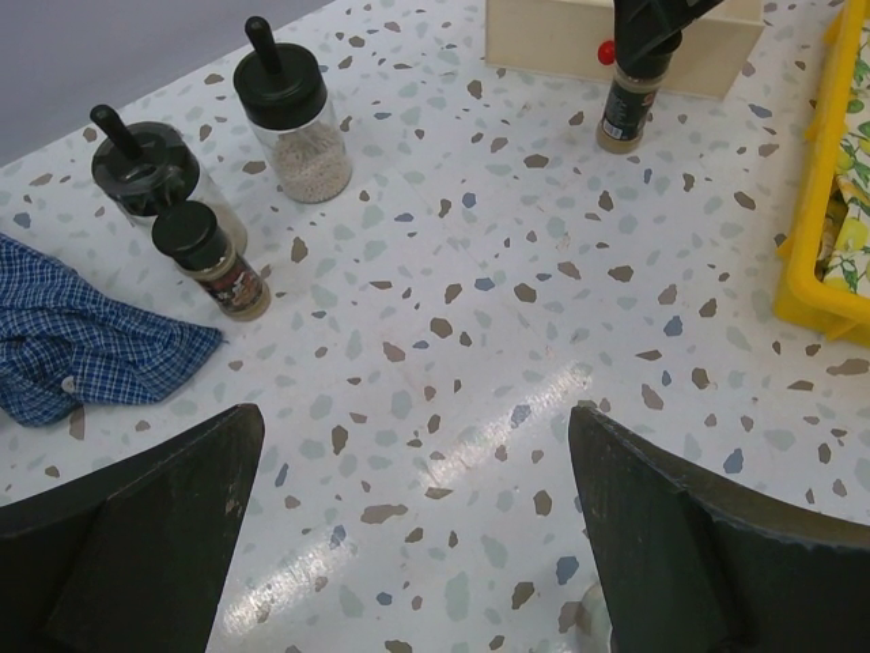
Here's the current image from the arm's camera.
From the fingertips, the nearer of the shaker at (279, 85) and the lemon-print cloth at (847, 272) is the shaker.
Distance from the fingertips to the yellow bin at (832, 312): 32.3 centimetres.
